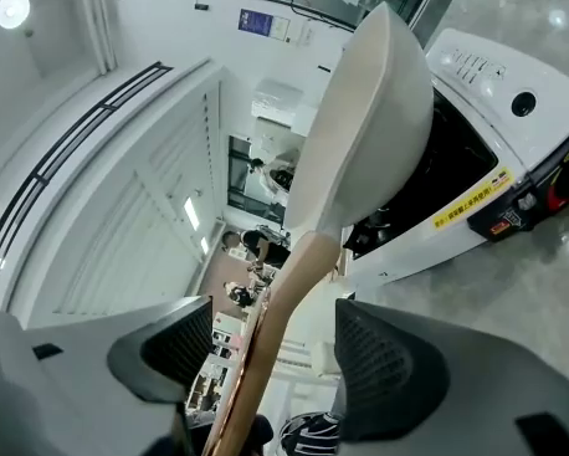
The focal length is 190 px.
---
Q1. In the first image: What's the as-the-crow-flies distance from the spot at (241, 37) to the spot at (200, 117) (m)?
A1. 1.45 meters

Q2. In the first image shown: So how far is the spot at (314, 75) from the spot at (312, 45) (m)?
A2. 0.38 meters

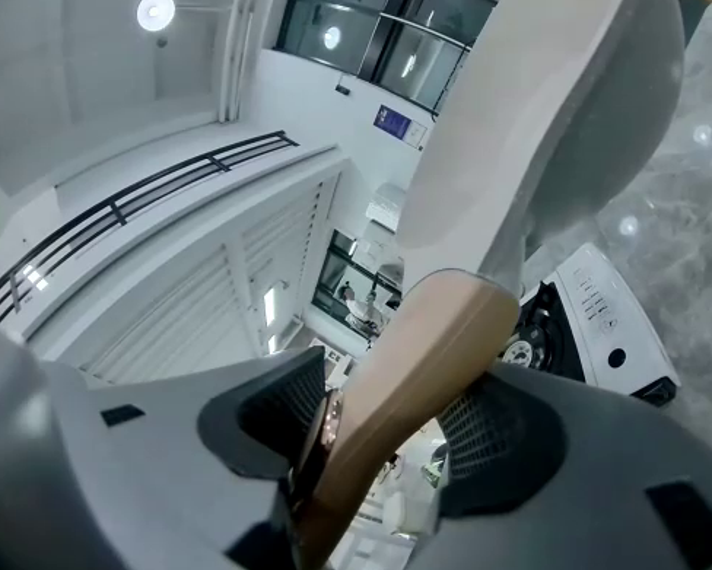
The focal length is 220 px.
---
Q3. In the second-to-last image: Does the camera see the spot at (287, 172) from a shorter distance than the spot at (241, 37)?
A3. No

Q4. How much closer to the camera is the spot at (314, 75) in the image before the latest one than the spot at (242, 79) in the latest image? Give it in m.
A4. 0.43 meters

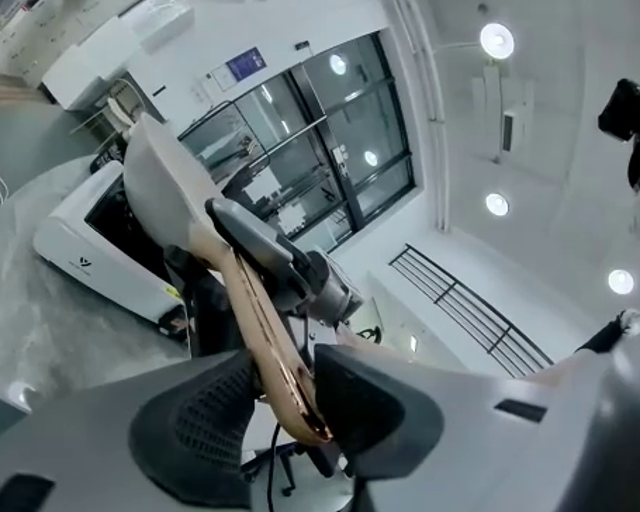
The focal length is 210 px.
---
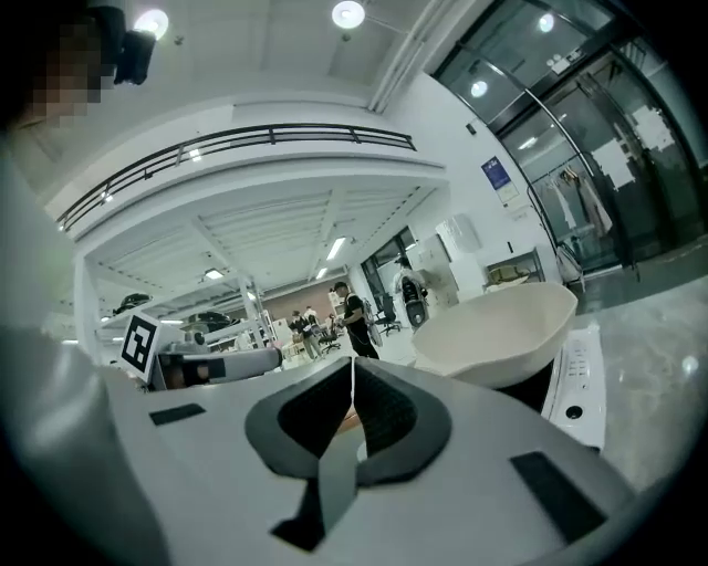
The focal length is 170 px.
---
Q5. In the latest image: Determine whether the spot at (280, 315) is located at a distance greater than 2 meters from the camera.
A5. Yes

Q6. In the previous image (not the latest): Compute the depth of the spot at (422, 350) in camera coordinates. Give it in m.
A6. 4.40 meters

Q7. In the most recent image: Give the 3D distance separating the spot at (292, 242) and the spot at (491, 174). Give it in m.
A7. 3.59 meters

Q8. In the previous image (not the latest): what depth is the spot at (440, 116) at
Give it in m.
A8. 3.15 meters

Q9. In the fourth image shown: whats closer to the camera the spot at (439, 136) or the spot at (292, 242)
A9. The spot at (439, 136)

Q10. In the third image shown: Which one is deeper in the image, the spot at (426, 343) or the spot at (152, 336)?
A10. The spot at (426, 343)

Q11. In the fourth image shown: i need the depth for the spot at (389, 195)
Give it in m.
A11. 2.80 meters

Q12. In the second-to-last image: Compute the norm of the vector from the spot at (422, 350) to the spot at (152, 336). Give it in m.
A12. 5.24 meters

